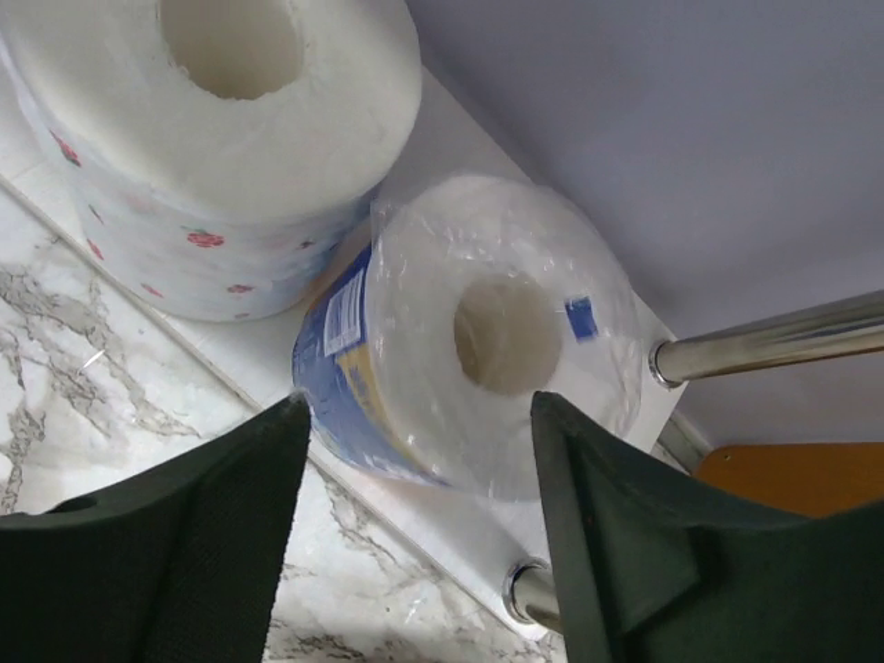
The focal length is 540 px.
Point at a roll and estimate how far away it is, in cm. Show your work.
Position in the image: (225, 134)
Edge pixels: (55, 160), (394, 160)
Size in pixels = 394 - 55 = 339 px
Real size ≈ 9.1 cm
Distance = focal length × real size / size in pixels = 540 × 9.1 / 339 = 14.5 cm
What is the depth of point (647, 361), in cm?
32.8
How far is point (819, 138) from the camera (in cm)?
22.2
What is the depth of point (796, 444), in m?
0.358
